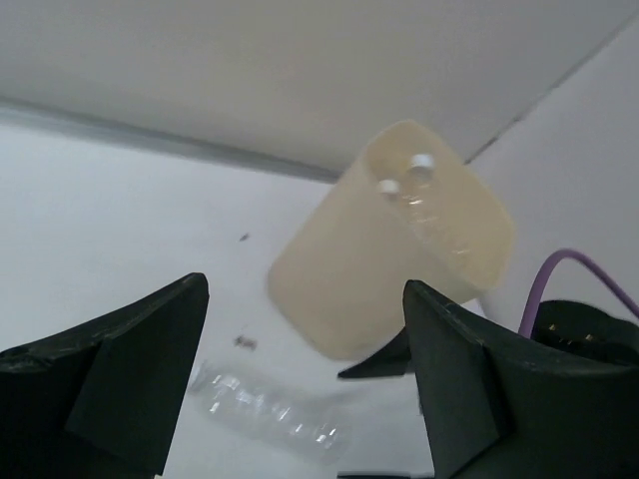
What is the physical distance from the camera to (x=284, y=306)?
54.9 centimetres

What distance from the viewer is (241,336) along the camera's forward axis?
0.505 metres

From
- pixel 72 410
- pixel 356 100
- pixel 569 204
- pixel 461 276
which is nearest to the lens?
pixel 72 410

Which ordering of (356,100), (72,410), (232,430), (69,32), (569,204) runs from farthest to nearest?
(569,204)
(356,100)
(69,32)
(232,430)
(72,410)

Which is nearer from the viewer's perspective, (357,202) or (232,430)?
(357,202)

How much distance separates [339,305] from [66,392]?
1.385 ft

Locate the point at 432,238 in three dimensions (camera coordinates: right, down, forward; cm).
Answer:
(16.5, -0.8, 57.1)

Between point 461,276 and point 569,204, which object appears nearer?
point 461,276

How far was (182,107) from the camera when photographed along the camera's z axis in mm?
603

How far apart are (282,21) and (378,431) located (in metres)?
0.575

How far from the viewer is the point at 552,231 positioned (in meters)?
0.757

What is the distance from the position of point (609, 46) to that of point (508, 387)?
0.887m

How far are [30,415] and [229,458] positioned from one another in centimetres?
41.7

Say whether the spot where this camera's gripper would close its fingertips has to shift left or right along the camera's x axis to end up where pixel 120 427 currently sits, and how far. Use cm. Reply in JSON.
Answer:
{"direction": "left", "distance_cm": 3.9}

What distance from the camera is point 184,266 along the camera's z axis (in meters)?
0.517

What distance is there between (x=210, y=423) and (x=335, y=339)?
0.603 feet

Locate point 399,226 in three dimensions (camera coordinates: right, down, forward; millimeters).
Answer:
(77, -17, 379)

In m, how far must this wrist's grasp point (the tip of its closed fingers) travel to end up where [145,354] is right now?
0.064

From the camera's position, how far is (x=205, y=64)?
1.810 feet

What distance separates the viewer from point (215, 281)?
20.84 inches

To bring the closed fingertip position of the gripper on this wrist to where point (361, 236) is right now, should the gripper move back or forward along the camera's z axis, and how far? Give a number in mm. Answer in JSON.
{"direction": "forward", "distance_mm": 261}

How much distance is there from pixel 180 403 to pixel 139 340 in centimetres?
4.0

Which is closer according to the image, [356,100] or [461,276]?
[461,276]

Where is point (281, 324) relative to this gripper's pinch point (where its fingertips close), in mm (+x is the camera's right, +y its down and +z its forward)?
(-48, 97, 398)

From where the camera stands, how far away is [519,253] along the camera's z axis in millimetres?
807

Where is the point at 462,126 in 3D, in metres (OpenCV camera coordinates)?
(0.298, -0.244, 0.813)

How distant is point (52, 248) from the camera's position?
1.446 ft
